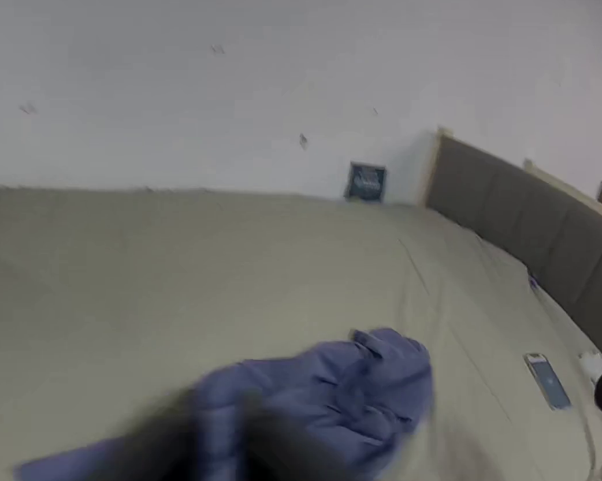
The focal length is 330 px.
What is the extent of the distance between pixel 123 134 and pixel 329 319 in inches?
36.06

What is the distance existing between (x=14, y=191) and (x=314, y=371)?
4.035 ft

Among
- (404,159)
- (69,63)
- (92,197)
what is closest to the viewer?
(69,63)

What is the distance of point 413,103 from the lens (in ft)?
4.097

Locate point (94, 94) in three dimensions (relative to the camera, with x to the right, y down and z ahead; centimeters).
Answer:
(-67.5, -51.6, 89.5)

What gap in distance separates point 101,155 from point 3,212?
412 mm

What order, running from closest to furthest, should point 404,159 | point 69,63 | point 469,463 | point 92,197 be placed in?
point 469,463
point 69,63
point 92,197
point 404,159

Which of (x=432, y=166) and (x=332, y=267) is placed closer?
(x=332, y=267)

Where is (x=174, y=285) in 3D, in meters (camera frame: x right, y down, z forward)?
(-0.260, 0.095, 0.642)

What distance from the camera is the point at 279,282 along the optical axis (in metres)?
0.735

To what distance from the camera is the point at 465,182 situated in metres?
1.282

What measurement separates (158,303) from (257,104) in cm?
80.0

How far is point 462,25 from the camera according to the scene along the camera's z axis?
45.41 inches

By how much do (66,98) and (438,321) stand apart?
4.285 feet

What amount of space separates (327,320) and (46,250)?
2.288ft

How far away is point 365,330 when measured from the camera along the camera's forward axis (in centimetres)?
63.2

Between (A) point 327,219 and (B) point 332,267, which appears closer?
(B) point 332,267

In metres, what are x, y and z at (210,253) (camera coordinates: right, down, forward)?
(-0.224, 0.033, 0.797)

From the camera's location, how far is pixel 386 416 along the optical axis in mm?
436

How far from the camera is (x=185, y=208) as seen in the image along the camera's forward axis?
105.7 centimetres

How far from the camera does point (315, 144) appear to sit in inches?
47.68

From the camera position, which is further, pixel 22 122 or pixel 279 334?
pixel 22 122

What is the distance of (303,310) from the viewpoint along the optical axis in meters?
0.656
